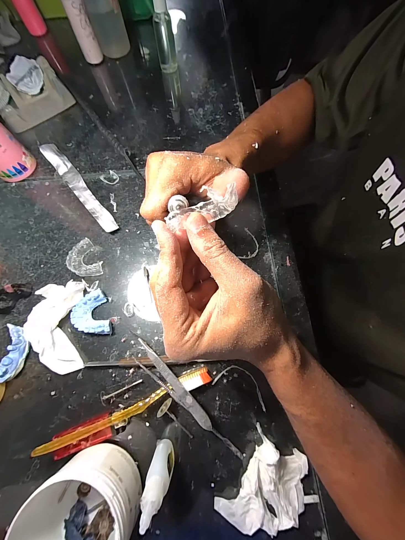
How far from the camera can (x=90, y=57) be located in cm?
40.9

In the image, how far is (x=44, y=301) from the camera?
0.860 ft

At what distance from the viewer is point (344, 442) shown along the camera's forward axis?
15.5 cm

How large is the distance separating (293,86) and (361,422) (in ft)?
1.312

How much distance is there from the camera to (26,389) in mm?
244

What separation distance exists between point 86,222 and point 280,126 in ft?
1.004

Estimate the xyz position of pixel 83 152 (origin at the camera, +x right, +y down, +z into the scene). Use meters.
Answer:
(-0.206, -0.204, 0.351)

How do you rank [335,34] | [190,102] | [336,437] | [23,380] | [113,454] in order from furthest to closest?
[335,34] → [190,102] → [23,380] → [113,454] → [336,437]

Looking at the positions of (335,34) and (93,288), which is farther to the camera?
(335,34)

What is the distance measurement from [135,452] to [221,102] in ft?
1.806

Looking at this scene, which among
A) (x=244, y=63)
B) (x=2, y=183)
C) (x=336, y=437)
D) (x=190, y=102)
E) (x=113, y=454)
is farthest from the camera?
(x=244, y=63)

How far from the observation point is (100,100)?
0.388 metres

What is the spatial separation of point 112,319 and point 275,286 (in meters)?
0.223

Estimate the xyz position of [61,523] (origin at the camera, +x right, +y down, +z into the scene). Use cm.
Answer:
(-13.9, 25.0, 19.9)

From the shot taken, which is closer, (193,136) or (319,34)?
(193,136)

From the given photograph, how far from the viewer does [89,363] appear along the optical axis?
0.808 feet

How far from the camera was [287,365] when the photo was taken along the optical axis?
15.0cm

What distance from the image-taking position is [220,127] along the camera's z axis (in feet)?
1.176

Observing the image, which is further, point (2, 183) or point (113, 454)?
point (2, 183)

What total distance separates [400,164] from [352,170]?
0.085 metres

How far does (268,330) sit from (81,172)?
382 millimetres

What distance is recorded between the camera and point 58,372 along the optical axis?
244 millimetres

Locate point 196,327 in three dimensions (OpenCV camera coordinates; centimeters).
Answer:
(-0.4, 3.9, 13.5)
